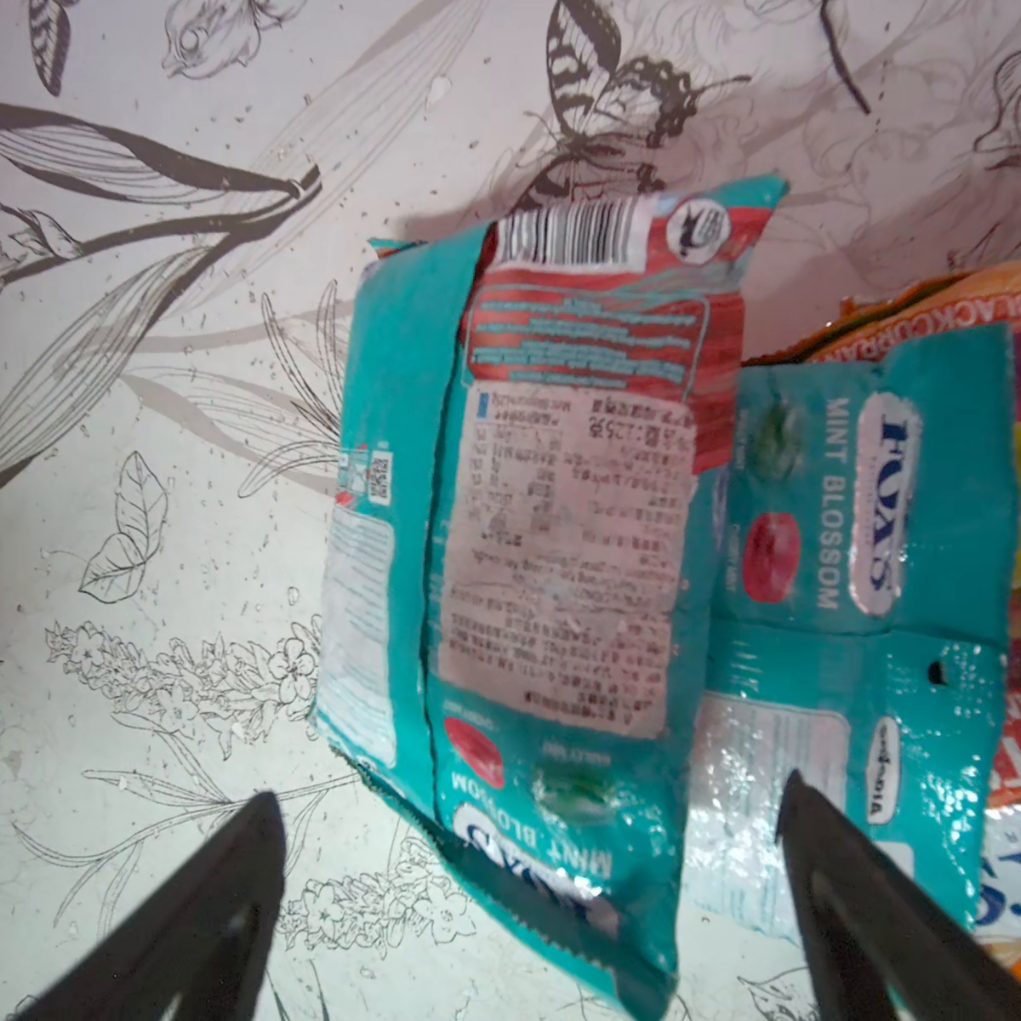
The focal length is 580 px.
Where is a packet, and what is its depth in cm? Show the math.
Location: (542, 388)
Endpoints: (479, 902), (577, 203)
Size in the image = √((577 - 479)² + (902 - 203)²) = 706 px
Real size ≈ 13.8 cm
Distance from the camera = focal length × real size / size in the image = 580 × 13.8 / 706 = 11.3 cm
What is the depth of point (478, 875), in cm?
12.7
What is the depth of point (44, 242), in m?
0.253
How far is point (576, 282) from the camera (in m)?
0.115
